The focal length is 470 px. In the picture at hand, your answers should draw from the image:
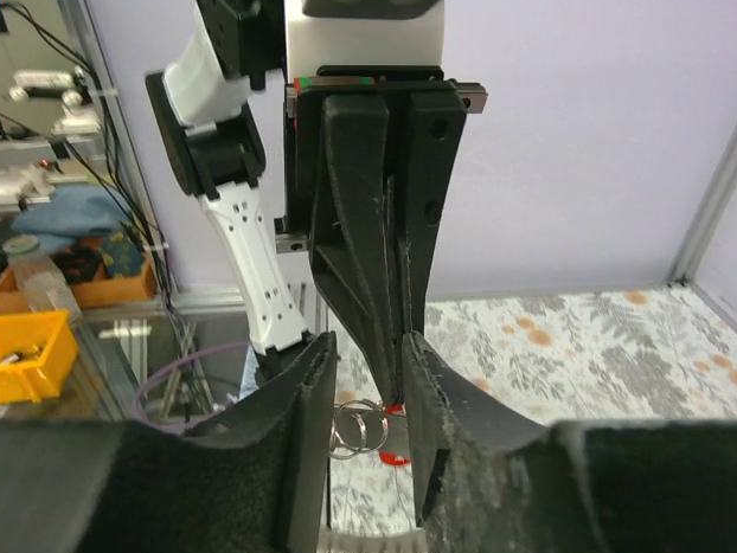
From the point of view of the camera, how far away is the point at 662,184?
2.739 ft

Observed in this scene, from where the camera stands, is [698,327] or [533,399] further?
[698,327]

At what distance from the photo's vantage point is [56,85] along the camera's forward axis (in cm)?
160.1

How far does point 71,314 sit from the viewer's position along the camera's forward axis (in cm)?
78.9

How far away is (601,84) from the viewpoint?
0.723 meters

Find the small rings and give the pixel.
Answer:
[360, 424]

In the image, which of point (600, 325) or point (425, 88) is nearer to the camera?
point (425, 88)

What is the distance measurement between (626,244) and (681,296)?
13.9 cm

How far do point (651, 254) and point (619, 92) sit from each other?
1.176 ft

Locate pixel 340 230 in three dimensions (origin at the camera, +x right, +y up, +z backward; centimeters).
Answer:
(-1.3, 2.1, -21.1)

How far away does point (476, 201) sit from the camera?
830mm

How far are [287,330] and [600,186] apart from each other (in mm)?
625

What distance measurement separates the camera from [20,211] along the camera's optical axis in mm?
1185

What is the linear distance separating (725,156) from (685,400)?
445 mm

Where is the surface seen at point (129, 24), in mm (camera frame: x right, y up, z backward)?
(-326, 345, -634)

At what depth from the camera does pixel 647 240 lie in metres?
0.906

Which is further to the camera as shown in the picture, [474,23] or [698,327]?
[698,327]

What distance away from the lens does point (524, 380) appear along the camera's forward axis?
70.6 centimetres
